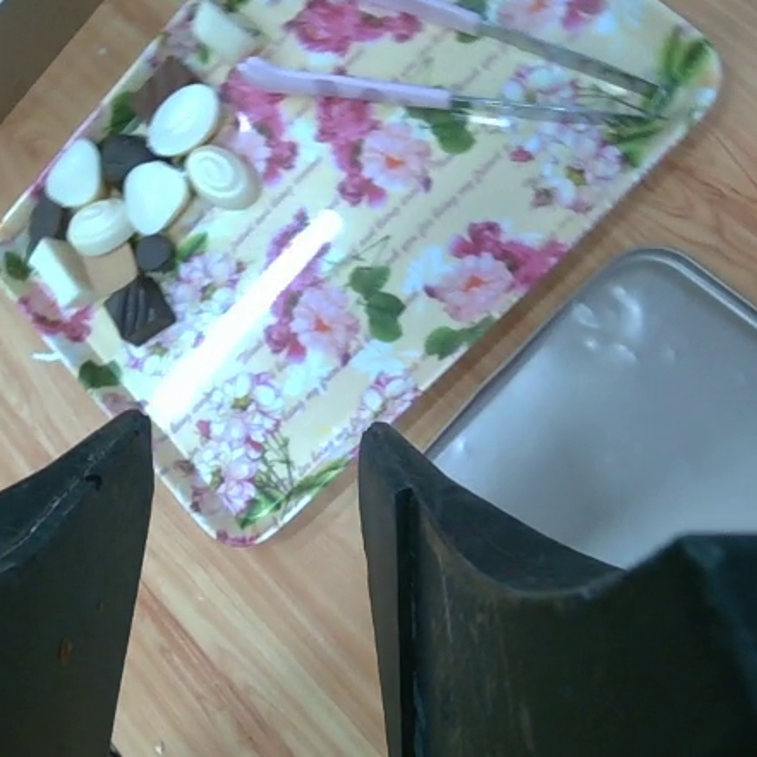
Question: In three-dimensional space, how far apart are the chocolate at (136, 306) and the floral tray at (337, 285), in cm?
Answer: 10 centimeters

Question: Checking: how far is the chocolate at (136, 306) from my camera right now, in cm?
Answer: 35 centimeters

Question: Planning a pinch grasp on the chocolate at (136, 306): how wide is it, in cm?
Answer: 3 centimeters

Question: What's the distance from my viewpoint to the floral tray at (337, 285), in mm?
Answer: 339 millimeters

